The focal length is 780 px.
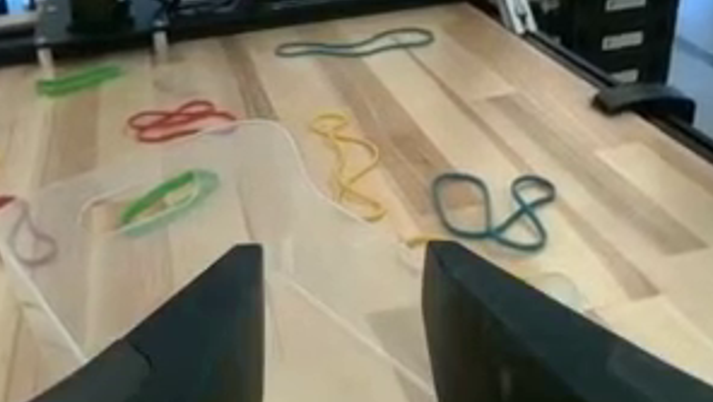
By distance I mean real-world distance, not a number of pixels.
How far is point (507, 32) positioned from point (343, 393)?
47.0 centimetres

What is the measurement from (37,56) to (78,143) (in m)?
0.220

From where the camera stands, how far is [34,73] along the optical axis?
67.7 cm

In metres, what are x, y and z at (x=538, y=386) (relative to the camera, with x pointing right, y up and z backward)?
(0.016, -0.017, -0.074)

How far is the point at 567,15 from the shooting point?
839 mm

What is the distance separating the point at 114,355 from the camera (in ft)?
0.234

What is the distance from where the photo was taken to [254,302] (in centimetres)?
9.0

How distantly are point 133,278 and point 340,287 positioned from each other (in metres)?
0.108

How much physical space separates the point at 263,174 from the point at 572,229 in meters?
0.187

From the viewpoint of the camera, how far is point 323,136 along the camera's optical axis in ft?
1.772

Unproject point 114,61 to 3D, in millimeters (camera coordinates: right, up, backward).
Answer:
(-225, 129, -699)

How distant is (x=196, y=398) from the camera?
0.208 feet

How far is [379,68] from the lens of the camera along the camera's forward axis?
64.7cm

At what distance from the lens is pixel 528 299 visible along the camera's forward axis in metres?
0.089

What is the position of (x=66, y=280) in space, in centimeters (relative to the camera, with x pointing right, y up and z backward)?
(-15.3, -4.2, -40.1)

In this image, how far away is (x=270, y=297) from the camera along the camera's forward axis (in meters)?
0.384

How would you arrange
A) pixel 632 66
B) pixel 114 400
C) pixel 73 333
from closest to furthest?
pixel 114 400 < pixel 73 333 < pixel 632 66

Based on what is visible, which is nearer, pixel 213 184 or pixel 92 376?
pixel 92 376

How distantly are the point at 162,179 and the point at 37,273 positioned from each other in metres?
0.112

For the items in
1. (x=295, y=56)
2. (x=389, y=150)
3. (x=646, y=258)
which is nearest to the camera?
(x=646, y=258)

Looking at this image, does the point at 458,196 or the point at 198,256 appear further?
the point at 458,196

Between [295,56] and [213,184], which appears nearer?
[213,184]

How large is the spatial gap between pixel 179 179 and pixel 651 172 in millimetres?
287
